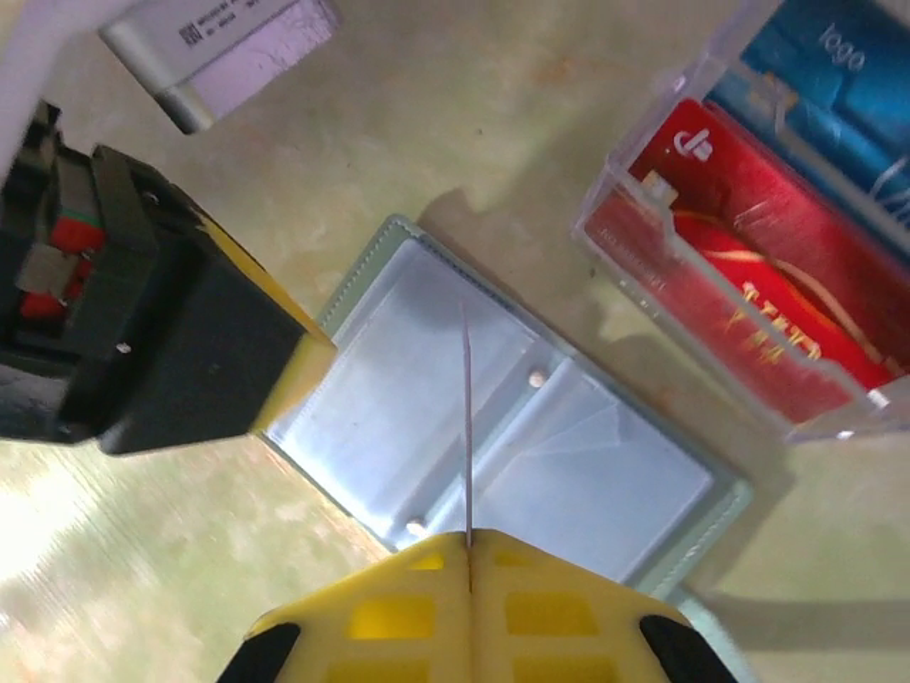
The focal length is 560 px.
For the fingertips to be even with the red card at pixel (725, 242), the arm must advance 82 mm.
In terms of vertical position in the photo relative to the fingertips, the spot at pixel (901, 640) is further down.
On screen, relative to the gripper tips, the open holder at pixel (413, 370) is higher.
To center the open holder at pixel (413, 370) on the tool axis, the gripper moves 18 mm left and 21 mm down.
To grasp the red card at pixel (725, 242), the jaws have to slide right.
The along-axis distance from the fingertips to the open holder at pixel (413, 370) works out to 109 mm.
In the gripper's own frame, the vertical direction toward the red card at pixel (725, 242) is up.
